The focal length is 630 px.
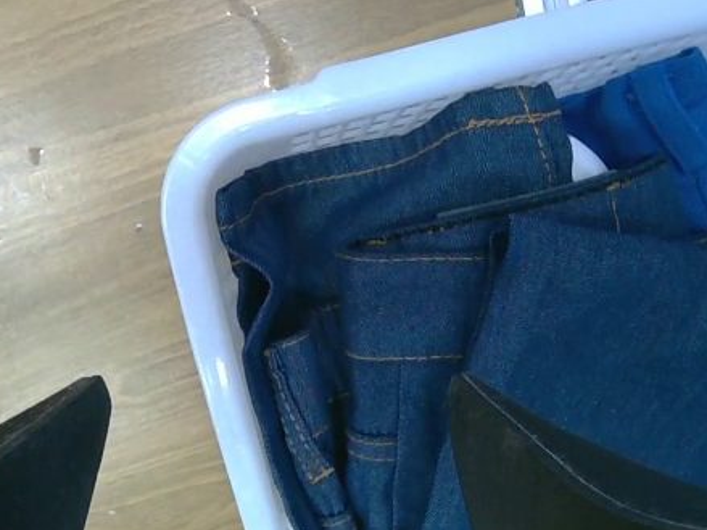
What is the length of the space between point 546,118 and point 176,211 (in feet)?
0.433

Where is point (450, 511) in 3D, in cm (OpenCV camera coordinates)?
(3.4, 8.7, 22.1)

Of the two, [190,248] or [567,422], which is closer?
[190,248]

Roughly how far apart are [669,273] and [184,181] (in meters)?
0.167

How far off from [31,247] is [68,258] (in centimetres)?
1.9

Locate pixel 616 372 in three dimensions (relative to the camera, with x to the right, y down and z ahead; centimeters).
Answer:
(9.6, 4.0, 23.8)

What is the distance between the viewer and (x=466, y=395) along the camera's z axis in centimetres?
13.3

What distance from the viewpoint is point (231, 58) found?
0.997 ft

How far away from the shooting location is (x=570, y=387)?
0.234 metres

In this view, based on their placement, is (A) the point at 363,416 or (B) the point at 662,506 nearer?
(B) the point at 662,506

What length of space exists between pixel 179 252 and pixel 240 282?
0.094 ft

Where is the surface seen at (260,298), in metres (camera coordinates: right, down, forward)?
(-0.035, 0.013, 0.233)

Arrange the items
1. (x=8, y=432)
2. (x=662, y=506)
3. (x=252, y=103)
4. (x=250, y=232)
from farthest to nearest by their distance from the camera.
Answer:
1. (x=250, y=232)
2. (x=252, y=103)
3. (x=8, y=432)
4. (x=662, y=506)

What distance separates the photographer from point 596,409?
0.243 m

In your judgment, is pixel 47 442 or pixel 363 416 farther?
pixel 363 416

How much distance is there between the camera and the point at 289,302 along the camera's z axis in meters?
0.250

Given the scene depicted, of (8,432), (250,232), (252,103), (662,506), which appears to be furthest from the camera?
(250,232)

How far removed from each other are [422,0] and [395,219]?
133 mm

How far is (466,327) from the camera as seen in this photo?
234 mm

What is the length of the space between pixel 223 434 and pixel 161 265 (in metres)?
0.121

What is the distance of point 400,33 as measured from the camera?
0.315 metres

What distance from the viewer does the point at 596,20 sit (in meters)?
0.224

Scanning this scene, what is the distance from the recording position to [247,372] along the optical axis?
231 mm
